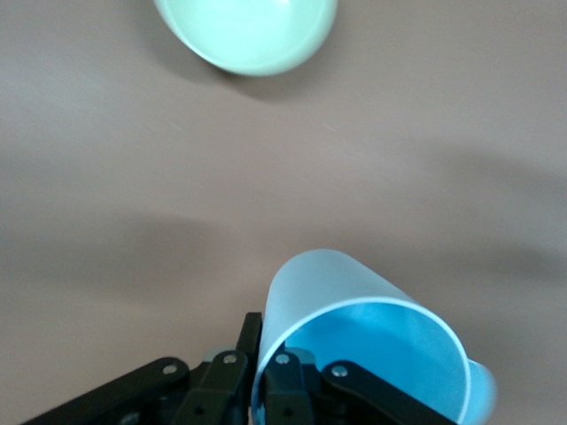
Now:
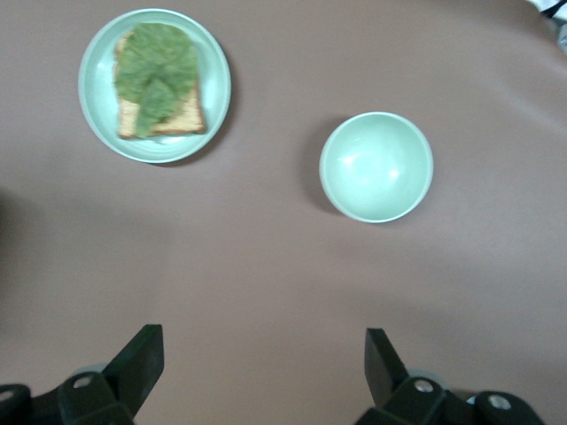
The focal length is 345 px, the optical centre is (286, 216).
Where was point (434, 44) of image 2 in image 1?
out of view
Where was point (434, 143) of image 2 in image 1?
out of view
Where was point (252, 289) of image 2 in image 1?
[68, 204]
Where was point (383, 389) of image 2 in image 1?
on the gripper
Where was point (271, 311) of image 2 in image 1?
[104, 238]
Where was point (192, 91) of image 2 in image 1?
out of view
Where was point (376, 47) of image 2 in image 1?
out of view
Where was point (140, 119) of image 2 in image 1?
out of view
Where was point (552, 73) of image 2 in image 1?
out of view
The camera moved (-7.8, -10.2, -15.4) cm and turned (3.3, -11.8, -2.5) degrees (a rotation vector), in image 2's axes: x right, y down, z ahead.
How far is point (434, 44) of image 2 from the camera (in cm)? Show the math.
Same point in image 1: out of view, so can't triangulate
Estimated depth ≈ 45.7 cm
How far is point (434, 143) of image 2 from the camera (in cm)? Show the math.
Same point in image 1: out of view, so can't triangulate
Estimated depth ≈ 46.6 cm
